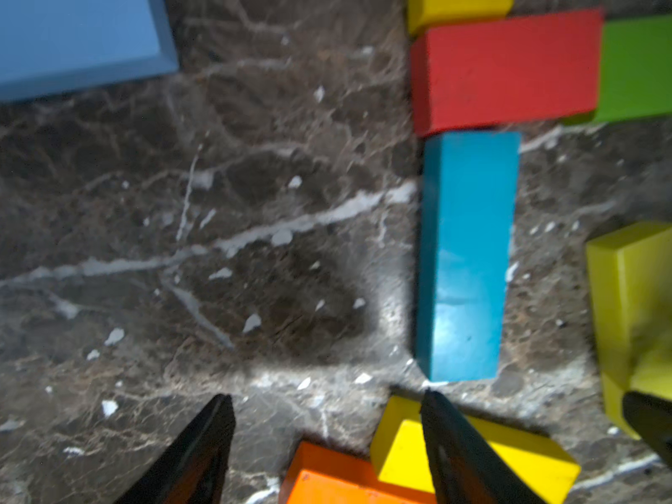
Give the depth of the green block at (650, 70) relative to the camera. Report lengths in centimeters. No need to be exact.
The depth is 10 cm.
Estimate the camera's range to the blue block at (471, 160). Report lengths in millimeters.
About 97 mm.
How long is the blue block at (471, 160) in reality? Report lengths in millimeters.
87 mm end to end.
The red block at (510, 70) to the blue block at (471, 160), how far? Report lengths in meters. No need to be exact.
0.03 m
